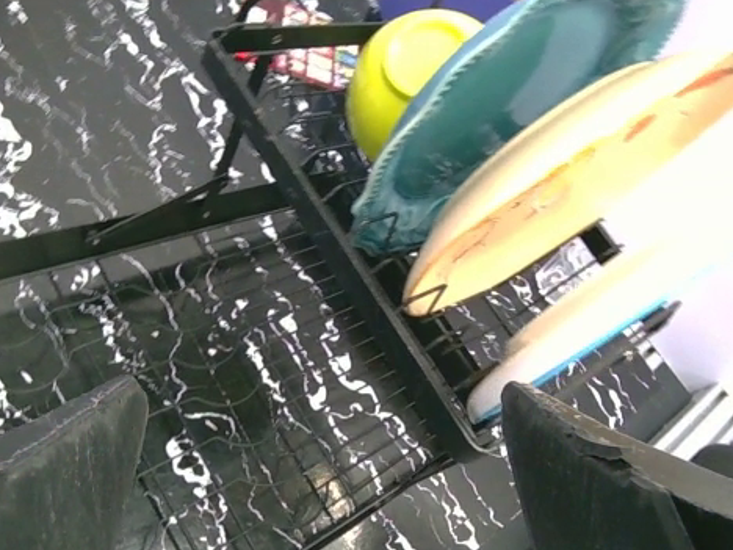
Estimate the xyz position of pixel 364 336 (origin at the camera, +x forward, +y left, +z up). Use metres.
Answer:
(0.591, 0.003, -0.060)

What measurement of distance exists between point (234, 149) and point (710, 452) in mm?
472

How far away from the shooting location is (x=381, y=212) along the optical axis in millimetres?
314

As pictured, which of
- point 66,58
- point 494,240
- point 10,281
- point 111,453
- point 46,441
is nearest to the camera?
point 46,441

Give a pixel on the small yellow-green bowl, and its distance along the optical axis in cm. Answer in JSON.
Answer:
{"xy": [403, 68], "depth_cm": 36.4}

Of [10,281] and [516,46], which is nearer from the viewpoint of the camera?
[516,46]

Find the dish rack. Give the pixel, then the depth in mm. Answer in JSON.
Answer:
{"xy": [301, 188], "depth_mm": 302}

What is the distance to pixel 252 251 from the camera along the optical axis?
584mm

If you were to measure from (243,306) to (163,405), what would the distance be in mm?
120

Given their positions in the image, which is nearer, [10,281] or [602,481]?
[602,481]

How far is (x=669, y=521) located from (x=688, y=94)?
0.286 m

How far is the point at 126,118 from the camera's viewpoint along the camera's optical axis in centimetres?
60.0

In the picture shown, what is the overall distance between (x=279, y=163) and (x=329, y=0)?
66.1cm

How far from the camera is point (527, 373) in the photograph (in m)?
0.240

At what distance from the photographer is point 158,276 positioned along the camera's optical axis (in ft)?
1.716

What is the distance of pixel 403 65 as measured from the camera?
36.4 centimetres

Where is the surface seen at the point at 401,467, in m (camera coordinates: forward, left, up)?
(0.531, -0.031, -0.170)

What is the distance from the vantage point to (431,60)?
36.6 centimetres

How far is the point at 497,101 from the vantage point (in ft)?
1.132
